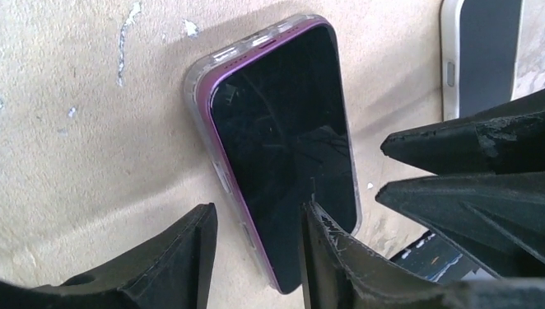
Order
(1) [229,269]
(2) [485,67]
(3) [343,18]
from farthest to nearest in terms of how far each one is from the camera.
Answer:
(2) [485,67], (1) [229,269], (3) [343,18]

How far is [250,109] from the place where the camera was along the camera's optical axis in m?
0.148

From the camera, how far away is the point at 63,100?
4.86 inches

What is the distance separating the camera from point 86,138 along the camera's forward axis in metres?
0.133

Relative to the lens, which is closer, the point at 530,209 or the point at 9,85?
the point at 9,85

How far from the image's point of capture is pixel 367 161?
0.762ft

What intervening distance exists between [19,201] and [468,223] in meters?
0.185

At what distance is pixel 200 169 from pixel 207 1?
0.073 m

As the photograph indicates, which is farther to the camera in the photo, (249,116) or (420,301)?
(249,116)

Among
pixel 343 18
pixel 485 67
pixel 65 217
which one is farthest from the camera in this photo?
pixel 485 67

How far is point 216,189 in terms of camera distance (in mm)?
175

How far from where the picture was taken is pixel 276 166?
16.8 cm

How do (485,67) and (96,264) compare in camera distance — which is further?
(485,67)

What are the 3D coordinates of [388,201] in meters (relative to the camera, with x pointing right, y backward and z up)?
(0.055, -0.168, -0.022)

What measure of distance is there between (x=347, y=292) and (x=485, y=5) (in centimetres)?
22.5

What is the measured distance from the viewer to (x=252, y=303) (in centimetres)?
22.8

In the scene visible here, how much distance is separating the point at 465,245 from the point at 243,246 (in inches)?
4.48

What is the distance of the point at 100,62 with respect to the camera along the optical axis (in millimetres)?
125

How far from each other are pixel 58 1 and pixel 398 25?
16.5cm

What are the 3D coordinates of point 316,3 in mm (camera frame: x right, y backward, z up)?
(21, -163, 70)

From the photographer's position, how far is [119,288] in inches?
2.41

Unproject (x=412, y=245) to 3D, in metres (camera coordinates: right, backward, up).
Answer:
(0.128, -0.321, -0.083)

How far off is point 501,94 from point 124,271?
0.974 feet
